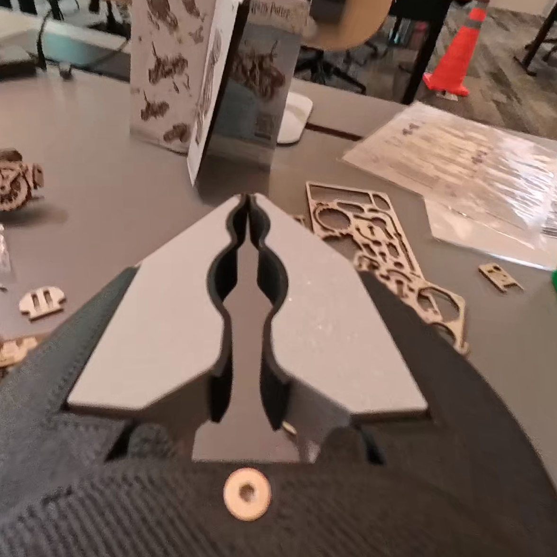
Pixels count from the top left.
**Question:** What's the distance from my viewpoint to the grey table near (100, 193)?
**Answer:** 33.8 cm.

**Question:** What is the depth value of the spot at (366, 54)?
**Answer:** 313.4 cm.

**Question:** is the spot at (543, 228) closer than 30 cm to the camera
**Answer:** No.

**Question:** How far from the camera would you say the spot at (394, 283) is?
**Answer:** 32.1 cm.

